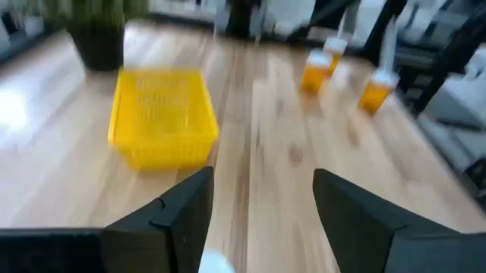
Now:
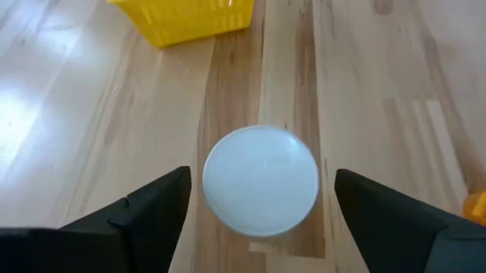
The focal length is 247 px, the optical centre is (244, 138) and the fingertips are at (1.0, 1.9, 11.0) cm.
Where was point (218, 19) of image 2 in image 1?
[183, 156]
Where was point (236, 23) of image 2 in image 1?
[196, 159]
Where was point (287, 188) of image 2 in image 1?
out of view
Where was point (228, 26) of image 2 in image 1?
[190, 161]
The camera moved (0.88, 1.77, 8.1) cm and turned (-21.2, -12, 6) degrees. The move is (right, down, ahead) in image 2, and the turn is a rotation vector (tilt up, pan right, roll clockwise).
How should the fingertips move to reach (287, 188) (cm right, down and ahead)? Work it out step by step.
In image 1: out of view, so can't triangulate
Depth ~ 9.4 cm
Right of the camera = (x - centre x) * depth / focal length = (287 - 244) * 9.4 / 247 = 1.6 cm
Down from the camera = (y - centre y) * depth / focal length = (188 - 138) * 9.4 / 247 = 1.9 cm
Offset = (right, down, depth) - fingertips = (1.6, 1.9, 9.4) - (1.0, 1.9, 11.0) = (0.6, 0.0, -1.6) cm
Between the fingers? yes
